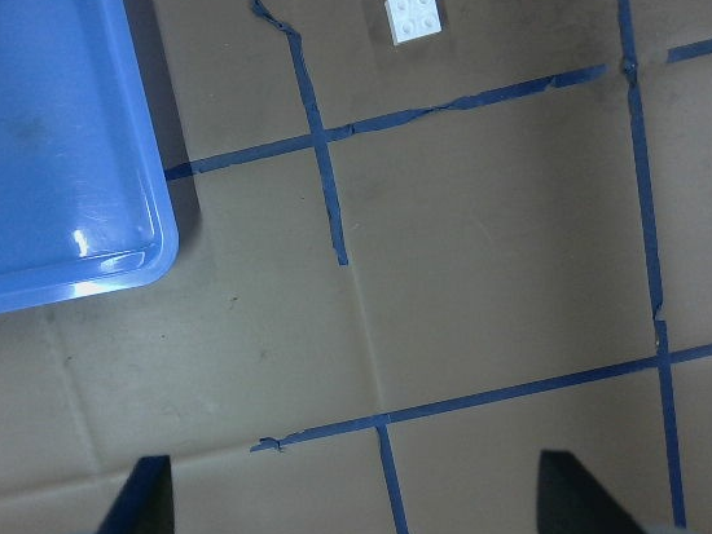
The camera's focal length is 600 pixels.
Q: The tray @ [13, 133]: nearer than 950 mm to the end effector's fingertips?
A: yes
